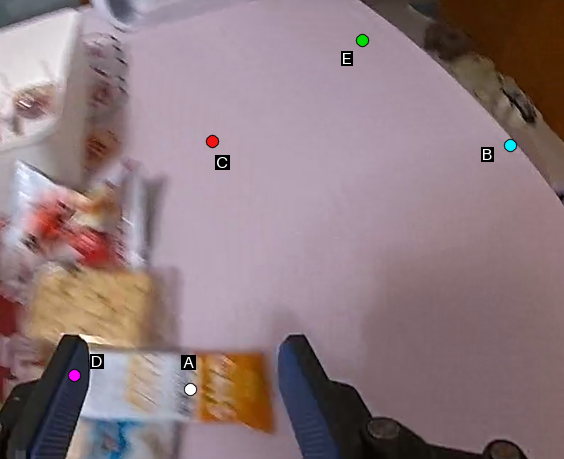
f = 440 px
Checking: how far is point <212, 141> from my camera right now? 395 millimeters
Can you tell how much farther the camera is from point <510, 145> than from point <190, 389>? 174 millimeters
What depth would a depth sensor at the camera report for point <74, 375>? 94 millimeters
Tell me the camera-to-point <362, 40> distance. 520 millimeters
